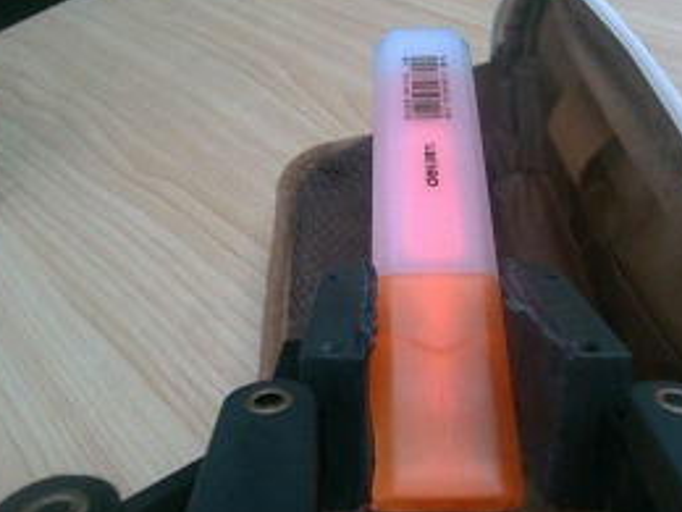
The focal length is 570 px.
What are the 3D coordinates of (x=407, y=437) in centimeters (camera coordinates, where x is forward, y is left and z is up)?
(7.8, -1.0, -2.5)

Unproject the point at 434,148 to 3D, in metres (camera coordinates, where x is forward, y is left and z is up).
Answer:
(0.106, -0.018, 0.020)

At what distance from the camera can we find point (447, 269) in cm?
9.2

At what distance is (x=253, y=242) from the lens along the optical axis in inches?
10.46

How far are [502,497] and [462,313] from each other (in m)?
0.03

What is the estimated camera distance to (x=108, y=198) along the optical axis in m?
0.31

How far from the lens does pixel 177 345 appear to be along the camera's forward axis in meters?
0.23

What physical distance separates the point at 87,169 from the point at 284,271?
188 millimetres

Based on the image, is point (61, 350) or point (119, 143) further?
point (119, 143)

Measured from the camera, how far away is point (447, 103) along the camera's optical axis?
0.12 metres

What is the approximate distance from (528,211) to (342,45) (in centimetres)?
20.1

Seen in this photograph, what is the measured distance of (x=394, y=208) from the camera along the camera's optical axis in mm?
99

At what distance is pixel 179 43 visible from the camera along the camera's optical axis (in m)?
0.41

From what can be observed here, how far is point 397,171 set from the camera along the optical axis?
0.338 ft

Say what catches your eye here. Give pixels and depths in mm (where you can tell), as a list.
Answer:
- open pencil case (675,263)
- orange highlighter (431,287): 90 mm

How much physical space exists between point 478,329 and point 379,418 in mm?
21

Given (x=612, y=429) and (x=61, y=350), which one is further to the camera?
(x=61, y=350)
